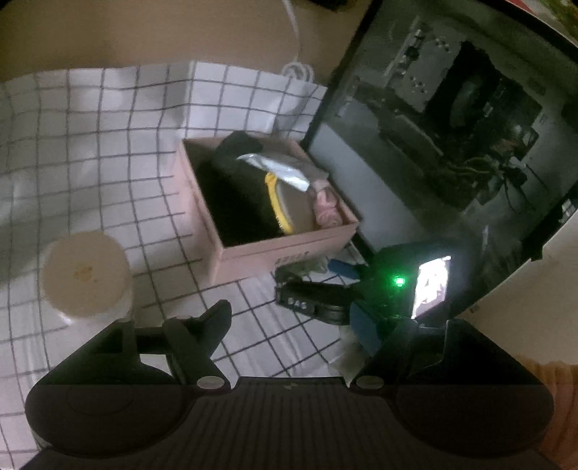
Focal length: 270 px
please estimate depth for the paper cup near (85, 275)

14.1 cm

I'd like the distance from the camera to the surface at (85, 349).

6.2 cm

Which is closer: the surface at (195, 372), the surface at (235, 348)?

the surface at (195, 372)

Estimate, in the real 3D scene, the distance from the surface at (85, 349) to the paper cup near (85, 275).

10.9 cm

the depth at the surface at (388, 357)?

7.2 cm

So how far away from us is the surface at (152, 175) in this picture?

33.0 cm

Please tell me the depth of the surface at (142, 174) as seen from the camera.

32.2 cm

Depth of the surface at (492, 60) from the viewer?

19.3 cm

